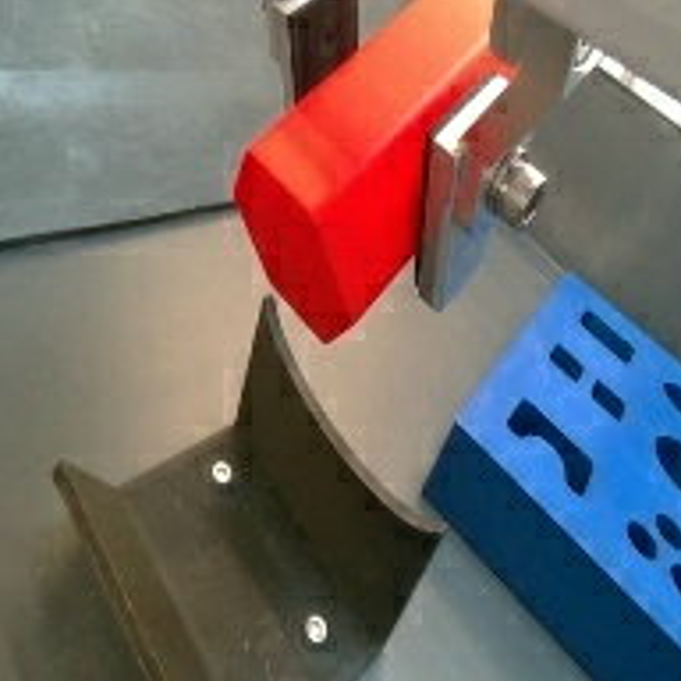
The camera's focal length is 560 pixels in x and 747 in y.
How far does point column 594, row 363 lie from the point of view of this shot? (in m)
About 0.394m.
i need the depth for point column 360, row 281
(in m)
About 0.120m.
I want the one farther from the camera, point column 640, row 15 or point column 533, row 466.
Point column 533, row 466.
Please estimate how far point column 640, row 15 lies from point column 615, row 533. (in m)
About 0.283m.
